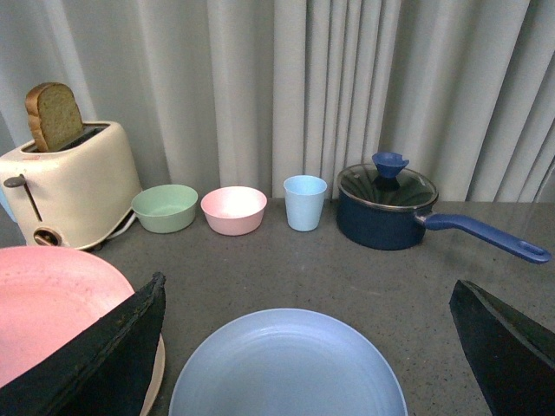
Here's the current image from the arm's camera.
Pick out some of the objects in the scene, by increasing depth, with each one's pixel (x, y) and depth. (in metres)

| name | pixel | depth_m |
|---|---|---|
| pink plate | [48, 295] | 0.376 |
| light blue plate | [282, 361] | 0.387 |
| cream toaster | [76, 195] | 0.505 |
| dark blue saucepan | [384, 204] | 0.534 |
| bread slice | [55, 119] | 0.539 |
| light blue cup | [304, 194] | 0.576 |
| white curtain | [208, 95] | 0.639 |
| pink bowl | [231, 211] | 0.662 |
| green bowl | [164, 208] | 0.665 |

